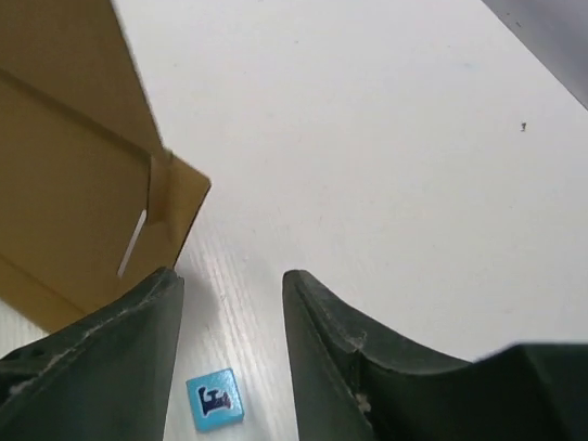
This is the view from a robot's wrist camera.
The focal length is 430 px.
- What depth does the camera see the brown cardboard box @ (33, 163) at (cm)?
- about 26.5 centimetres
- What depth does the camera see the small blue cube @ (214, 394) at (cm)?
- about 25.0 centimetres
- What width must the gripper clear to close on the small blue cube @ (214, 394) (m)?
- about 0.029 metres
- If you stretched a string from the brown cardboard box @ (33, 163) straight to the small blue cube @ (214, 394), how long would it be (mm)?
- about 181 millimetres
